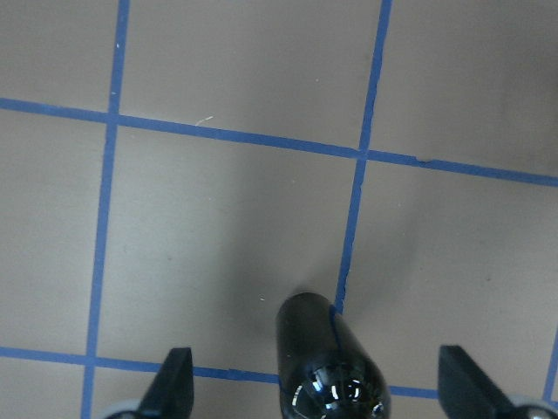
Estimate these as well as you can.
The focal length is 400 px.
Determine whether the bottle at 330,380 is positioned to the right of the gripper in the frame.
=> yep
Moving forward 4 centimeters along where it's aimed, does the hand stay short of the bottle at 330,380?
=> yep
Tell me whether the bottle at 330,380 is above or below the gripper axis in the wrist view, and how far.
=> down: 4.8 centimeters
